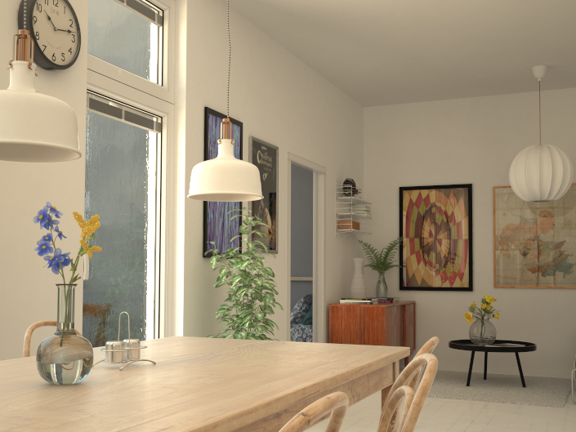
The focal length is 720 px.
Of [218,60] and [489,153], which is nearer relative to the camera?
[218,60]

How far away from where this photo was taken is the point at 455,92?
25.0ft

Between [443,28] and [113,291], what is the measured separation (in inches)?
131

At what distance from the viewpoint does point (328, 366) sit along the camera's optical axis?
73.0 inches

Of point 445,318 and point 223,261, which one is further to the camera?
point 445,318

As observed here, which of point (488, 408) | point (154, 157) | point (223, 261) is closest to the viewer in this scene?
point (154, 157)

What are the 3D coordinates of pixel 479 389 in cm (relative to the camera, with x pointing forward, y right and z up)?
(623, 164, -149)

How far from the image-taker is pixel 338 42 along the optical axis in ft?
19.7

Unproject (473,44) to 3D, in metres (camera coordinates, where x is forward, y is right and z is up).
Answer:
(6.07, 1.52, 1.41)

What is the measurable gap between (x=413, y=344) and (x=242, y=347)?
5.70m

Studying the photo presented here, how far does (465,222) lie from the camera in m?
7.73

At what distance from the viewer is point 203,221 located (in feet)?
15.5

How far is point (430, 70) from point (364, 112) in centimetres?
153

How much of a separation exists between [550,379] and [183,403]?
6.39 m

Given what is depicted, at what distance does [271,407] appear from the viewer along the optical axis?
1341mm

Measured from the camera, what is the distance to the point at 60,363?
4.79 feet

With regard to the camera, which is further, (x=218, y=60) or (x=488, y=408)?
(x=488, y=408)

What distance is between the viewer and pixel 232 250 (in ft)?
15.1

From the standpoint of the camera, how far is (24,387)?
1.45m

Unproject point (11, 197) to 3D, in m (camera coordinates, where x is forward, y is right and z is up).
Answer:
(3.15, -1.22, 0.08)

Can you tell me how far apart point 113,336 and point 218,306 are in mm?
1038

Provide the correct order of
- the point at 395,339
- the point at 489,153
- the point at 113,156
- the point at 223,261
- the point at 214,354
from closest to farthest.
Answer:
1. the point at 214,354
2. the point at 113,156
3. the point at 223,261
4. the point at 395,339
5. the point at 489,153

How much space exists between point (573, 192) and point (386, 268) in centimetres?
201
